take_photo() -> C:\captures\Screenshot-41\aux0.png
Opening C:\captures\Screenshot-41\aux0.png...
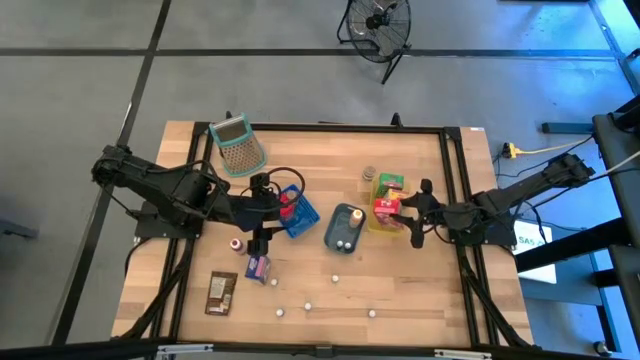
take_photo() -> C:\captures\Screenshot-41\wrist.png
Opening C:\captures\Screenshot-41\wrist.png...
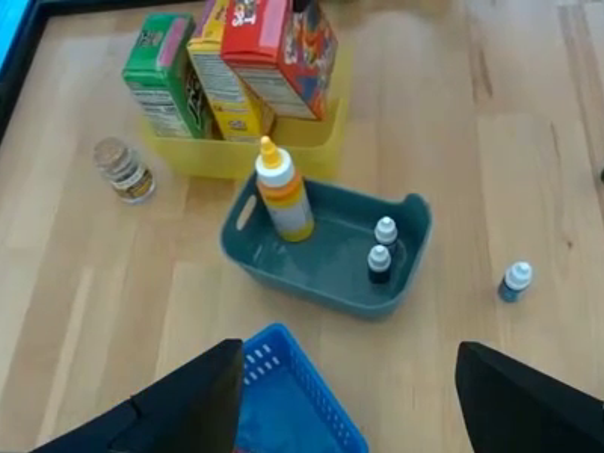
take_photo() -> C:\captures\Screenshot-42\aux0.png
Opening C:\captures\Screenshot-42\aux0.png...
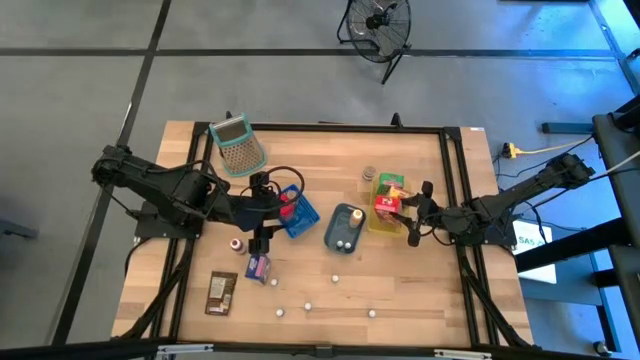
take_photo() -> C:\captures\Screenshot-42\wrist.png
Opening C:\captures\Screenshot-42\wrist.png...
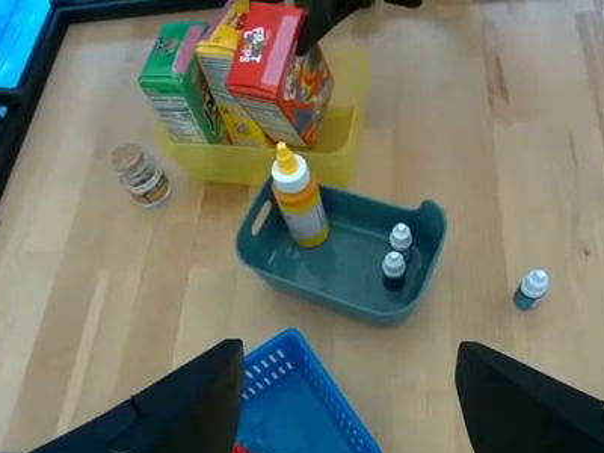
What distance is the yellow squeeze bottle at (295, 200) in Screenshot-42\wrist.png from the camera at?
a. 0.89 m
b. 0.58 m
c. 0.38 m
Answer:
c.
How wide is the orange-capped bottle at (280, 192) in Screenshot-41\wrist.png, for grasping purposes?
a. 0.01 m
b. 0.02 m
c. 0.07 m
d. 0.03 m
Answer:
d.
